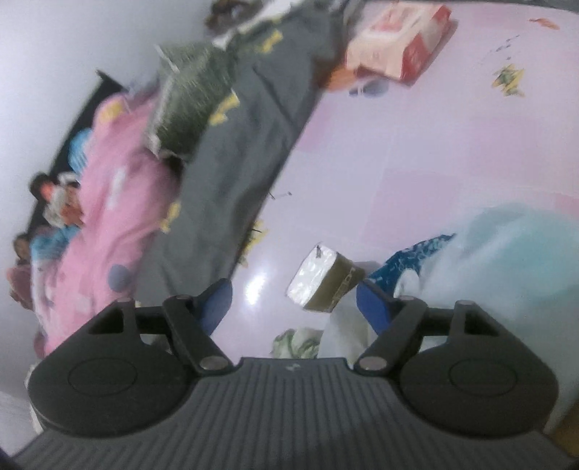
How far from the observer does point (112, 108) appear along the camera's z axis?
2.785ft

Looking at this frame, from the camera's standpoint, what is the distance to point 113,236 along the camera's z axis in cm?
45.2

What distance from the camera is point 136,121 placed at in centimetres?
66.4

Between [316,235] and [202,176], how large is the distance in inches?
8.64

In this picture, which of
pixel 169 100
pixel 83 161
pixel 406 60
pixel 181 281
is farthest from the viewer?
pixel 83 161

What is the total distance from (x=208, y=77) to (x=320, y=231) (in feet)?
1.69

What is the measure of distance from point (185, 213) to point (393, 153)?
0.33 meters

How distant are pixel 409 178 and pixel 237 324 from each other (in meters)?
0.30

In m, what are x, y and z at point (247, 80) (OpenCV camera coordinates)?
(-0.092, -0.274, 0.448)

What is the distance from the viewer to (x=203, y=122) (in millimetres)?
546

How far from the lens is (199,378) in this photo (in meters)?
0.05

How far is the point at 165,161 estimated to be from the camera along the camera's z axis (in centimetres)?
52.5

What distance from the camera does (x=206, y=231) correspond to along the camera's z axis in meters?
0.39

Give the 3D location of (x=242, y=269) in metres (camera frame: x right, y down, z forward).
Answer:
(-0.079, 0.063, 0.389)

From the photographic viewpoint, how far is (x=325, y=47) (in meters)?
0.40

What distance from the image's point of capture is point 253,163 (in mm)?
404

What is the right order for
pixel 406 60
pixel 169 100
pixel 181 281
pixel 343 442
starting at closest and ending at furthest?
pixel 343 442 → pixel 406 60 → pixel 181 281 → pixel 169 100

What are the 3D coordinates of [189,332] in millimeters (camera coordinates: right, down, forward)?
(-31, 30, 70)

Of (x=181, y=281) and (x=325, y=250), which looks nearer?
(x=325, y=250)

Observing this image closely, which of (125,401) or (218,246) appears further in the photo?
(218,246)

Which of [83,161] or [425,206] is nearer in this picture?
[425,206]

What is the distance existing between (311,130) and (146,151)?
0.38m

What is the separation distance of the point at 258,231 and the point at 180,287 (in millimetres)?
153
